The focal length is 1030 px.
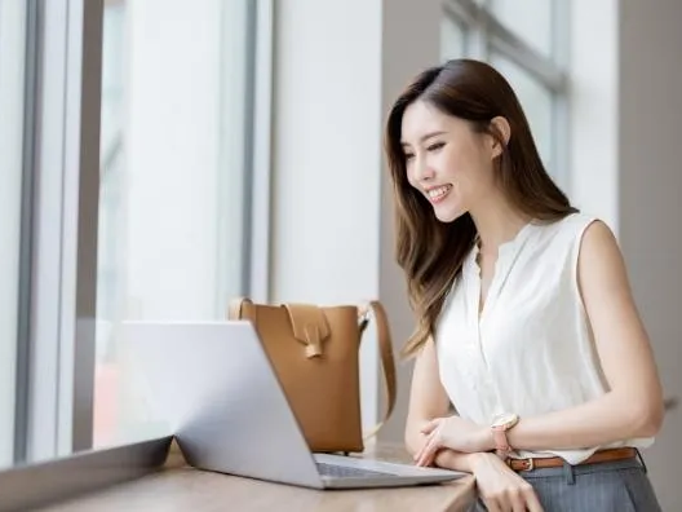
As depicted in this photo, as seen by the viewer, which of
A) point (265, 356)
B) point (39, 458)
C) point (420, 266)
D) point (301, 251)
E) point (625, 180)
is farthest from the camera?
point (625, 180)

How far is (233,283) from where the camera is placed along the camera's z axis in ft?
6.68

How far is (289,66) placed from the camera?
2.06m

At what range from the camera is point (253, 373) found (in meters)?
1.18

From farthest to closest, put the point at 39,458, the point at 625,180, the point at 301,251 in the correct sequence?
the point at 625,180 > the point at 301,251 > the point at 39,458

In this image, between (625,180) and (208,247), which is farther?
(625,180)

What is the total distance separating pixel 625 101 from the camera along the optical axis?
371cm

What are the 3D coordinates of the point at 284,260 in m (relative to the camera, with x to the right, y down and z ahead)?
(-0.11, 0.01, 2.03)

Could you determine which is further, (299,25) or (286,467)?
(299,25)

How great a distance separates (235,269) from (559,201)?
2.50 ft

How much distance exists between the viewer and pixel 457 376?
151 centimetres

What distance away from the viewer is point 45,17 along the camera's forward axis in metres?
1.42

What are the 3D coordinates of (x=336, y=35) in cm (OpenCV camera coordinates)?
(-1, -42, 198)

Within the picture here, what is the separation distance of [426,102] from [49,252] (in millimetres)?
564

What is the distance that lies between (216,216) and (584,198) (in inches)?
80.1

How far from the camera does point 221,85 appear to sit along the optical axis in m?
2.08

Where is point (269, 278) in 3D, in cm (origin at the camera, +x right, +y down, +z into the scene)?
(-14, 4, 203)

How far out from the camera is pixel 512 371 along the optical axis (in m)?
1.43

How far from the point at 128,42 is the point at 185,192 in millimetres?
329

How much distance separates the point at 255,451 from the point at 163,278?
2.51 ft

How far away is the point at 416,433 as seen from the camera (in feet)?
5.04

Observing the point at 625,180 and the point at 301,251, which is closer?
the point at 301,251

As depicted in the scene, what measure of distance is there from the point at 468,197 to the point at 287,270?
630 millimetres
